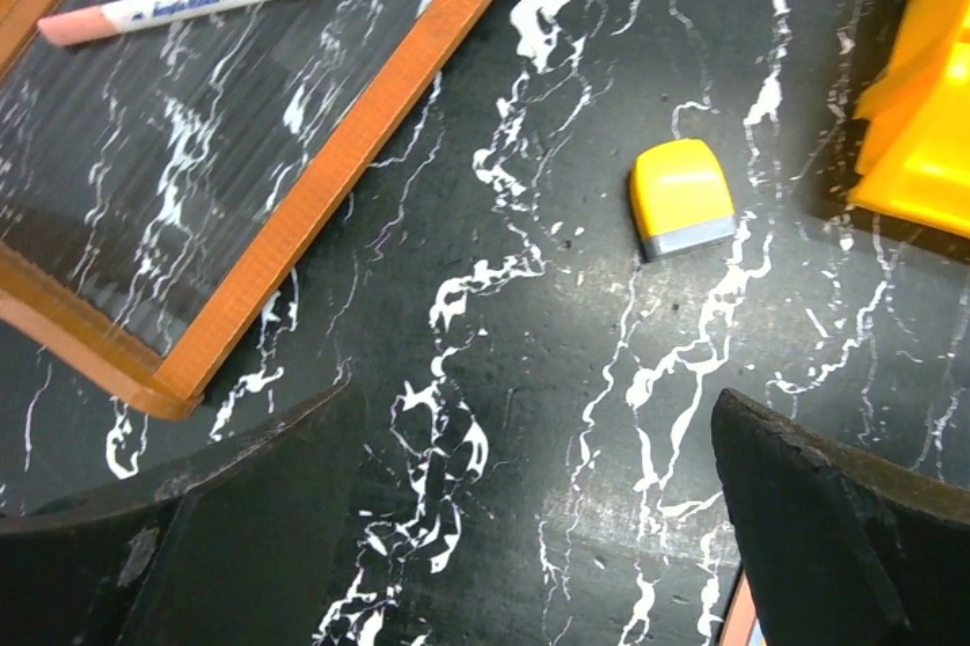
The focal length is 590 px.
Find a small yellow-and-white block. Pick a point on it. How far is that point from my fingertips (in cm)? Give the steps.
Where the fingertips would meet: pixel (534, 400), depth ≈ 14.9 cm
Small yellow-and-white block: pixel (682, 198), depth ≈ 27.9 cm
Forward = object depth - fingertip depth = 27.9 - 14.9 = 13.0 cm
Right of the fingertips ≈ 6.8 cm
Down from the fingertips ≈ -8.1 cm
Straight-line distance = √(forward² + right² + down²) = √(13.0² + 6.8² + (-8.1)²) = 16.8 cm
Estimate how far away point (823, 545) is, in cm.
9.0
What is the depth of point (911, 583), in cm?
6.9
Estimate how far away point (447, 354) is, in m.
0.298
